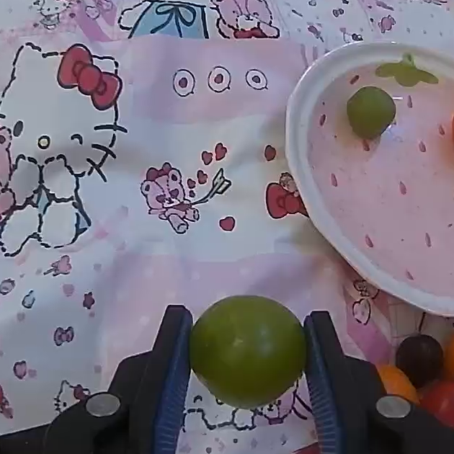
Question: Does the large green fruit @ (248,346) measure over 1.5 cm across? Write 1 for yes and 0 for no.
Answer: 1

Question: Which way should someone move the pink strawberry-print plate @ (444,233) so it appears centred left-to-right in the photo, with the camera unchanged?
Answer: Left

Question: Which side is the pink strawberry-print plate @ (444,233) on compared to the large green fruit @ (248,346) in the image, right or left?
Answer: Right

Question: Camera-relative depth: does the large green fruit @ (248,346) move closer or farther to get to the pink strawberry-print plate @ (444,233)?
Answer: Farther

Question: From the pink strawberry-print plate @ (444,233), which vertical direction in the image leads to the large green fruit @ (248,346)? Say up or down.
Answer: Down

